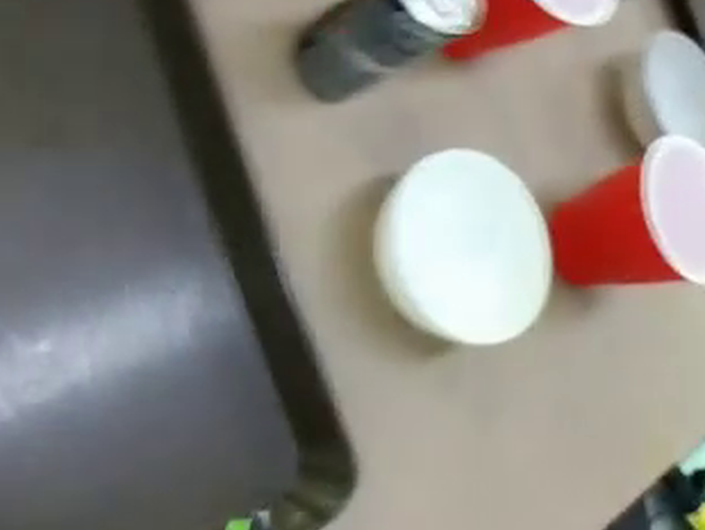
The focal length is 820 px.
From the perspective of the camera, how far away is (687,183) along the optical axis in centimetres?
51.3

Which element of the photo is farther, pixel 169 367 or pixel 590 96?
pixel 590 96

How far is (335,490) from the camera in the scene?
1.452 ft

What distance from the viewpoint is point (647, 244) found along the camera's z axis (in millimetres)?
495

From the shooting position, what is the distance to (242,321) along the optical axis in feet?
1.50

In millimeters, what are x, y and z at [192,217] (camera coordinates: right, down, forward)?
(-89, -25, 450)

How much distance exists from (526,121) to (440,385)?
0.697 feet

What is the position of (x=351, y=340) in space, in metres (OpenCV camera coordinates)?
(-0.001, 0.045, 0.495)

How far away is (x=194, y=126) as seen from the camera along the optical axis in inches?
17.31

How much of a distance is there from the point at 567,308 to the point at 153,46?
341mm

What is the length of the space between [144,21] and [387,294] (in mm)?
218

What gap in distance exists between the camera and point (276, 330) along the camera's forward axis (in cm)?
44.9

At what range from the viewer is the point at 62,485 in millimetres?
380

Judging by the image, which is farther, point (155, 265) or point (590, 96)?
point (590, 96)

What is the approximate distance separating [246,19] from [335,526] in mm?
308

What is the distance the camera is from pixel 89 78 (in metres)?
0.42

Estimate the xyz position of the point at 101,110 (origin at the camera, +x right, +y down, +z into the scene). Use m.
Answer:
(-0.136, -0.081, 0.425)

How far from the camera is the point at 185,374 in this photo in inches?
17.07

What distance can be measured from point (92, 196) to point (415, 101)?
235 mm

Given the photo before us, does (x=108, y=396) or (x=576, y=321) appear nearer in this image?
(x=108, y=396)

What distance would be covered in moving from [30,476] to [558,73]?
482mm
